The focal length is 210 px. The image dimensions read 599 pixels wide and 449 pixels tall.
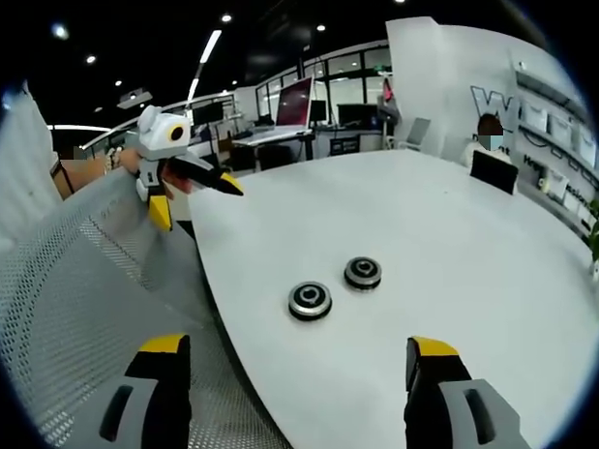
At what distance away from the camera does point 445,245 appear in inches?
10.70

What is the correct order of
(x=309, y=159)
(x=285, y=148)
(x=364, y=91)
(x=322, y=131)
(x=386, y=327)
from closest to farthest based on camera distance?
(x=386, y=327), (x=309, y=159), (x=322, y=131), (x=285, y=148), (x=364, y=91)

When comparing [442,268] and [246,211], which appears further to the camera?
[246,211]

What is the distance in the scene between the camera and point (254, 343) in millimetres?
167

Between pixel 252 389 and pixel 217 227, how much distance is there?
0.289 metres

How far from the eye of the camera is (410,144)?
1.947 meters

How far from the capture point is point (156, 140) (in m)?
0.212

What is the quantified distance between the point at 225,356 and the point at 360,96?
390.2 cm

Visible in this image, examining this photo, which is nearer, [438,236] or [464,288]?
[464,288]

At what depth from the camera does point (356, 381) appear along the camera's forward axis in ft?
0.417

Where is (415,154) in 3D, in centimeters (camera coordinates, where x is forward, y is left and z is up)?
(96.9, -64.7, 40.3)

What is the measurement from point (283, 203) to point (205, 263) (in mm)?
214

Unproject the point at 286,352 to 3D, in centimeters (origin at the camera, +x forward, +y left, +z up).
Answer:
(15.7, 1.1, -11.4)

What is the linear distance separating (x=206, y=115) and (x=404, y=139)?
2913mm

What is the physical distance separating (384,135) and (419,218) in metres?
2.305

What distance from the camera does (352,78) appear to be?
2.943m

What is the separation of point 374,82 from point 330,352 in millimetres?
3814

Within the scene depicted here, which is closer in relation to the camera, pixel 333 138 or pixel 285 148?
pixel 333 138

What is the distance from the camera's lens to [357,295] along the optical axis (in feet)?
0.689

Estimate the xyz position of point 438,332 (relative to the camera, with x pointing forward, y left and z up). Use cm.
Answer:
(15.1, -14.3, -10.7)

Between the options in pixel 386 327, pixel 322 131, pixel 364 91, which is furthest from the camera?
pixel 364 91

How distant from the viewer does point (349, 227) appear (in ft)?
1.091

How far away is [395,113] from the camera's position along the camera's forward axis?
6.596 feet
